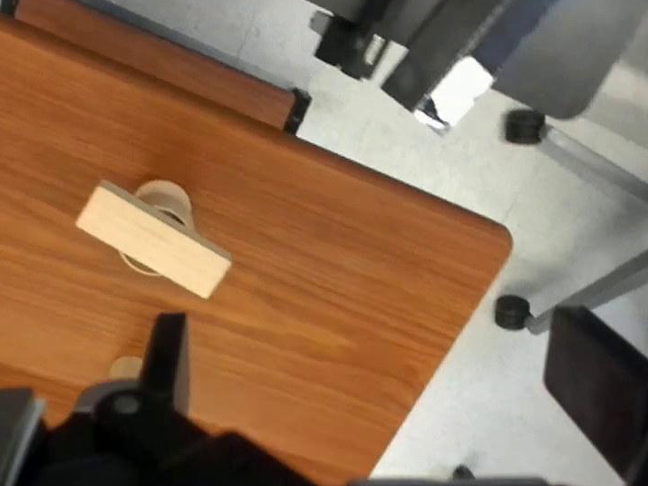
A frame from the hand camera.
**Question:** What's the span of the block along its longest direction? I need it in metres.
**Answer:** 0.090 metres

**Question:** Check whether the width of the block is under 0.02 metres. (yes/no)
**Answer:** no

